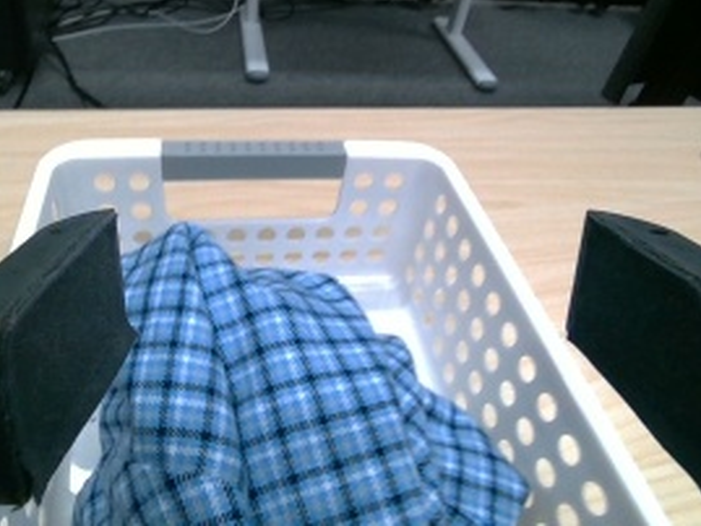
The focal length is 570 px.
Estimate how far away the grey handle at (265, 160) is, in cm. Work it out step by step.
Real span ≈ 7.8 cm
Edge pixels: (162, 160), (345, 160)
Span in the image = 345 − 162 = 183 px
Distance from the camera = focal length × real span ÷ span in the image = 570 × 7.8 ÷ 183 = 24.3 cm
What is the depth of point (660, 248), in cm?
8.2
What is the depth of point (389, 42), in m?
2.021
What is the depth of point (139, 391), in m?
0.140
